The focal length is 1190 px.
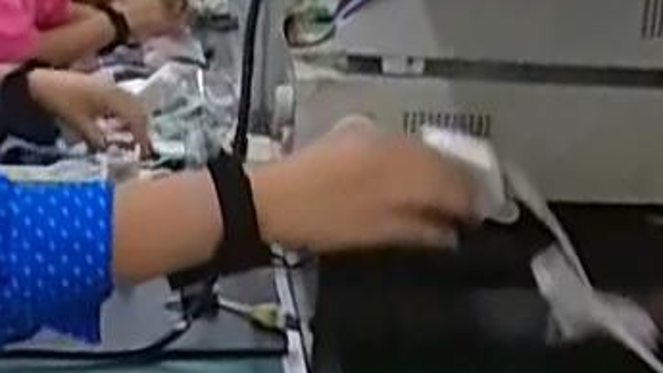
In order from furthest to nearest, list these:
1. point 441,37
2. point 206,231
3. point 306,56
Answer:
point 306,56 > point 441,37 > point 206,231

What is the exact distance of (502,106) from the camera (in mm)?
885

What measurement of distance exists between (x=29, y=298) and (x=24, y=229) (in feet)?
0.14

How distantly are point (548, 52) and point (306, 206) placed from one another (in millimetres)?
236

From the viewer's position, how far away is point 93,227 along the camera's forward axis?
703 mm

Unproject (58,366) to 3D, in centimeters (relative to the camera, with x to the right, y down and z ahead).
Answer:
(-19.0, 12.5, 82.9)

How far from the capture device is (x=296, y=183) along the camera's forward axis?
0.75 m

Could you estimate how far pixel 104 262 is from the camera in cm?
71.9

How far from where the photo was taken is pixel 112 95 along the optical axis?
1283mm

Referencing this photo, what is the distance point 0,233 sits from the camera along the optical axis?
69.0 centimetres

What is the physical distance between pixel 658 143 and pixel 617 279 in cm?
11.6

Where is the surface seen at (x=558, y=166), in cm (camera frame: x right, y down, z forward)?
(17.8, -1.6, 93.7)

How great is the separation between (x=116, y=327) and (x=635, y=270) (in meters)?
0.40

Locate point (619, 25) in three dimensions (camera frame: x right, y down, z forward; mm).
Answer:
(211, -117, 872)

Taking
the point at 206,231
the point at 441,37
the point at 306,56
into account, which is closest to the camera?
the point at 206,231

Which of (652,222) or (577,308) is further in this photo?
(652,222)

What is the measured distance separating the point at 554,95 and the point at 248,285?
0.998 ft

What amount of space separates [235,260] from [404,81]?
21.5 cm

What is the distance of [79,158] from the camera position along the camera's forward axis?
1317 millimetres

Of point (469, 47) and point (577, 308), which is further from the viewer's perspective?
point (469, 47)

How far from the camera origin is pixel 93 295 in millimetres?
718

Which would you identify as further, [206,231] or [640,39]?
[640,39]

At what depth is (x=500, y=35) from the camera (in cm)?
85.2
